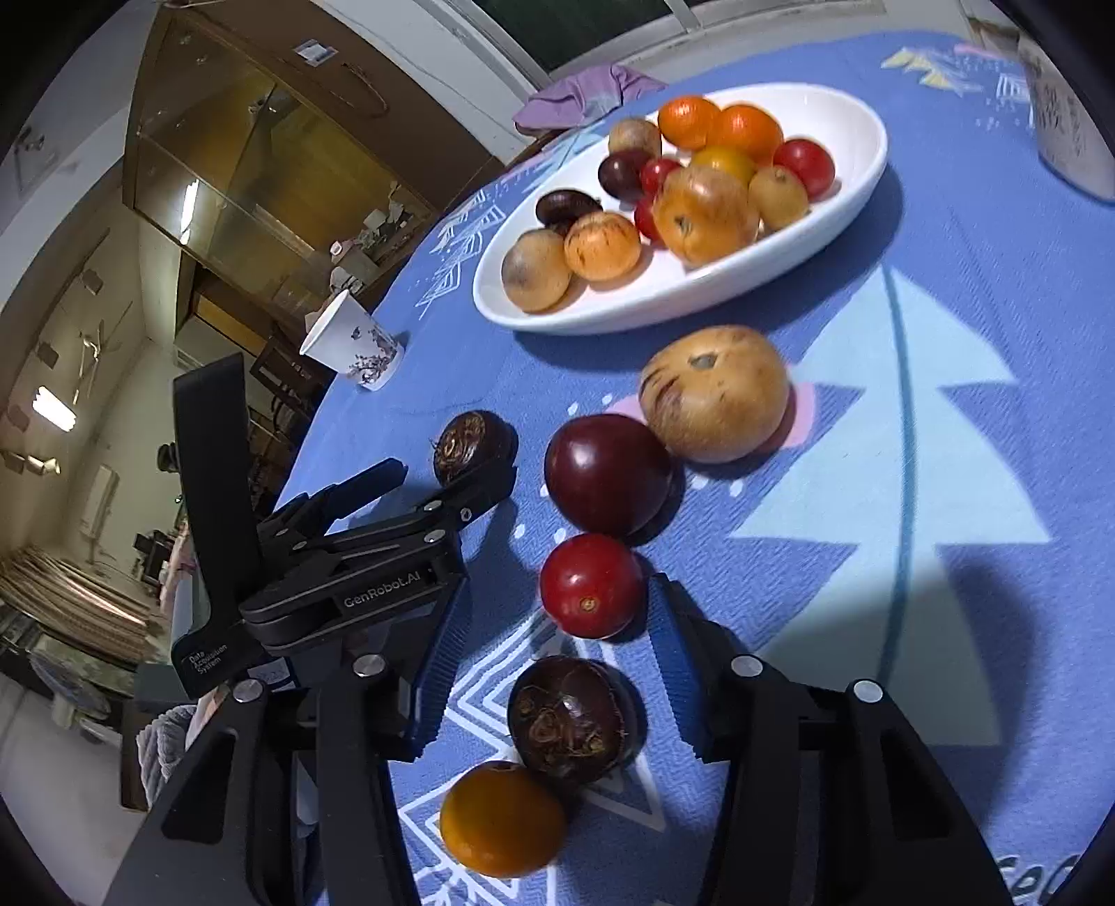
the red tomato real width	1.2 inches
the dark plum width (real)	1.6 inches
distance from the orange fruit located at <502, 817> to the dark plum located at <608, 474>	4.0 inches
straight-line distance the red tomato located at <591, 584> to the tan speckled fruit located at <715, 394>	2.4 inches
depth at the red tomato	4.4 inches
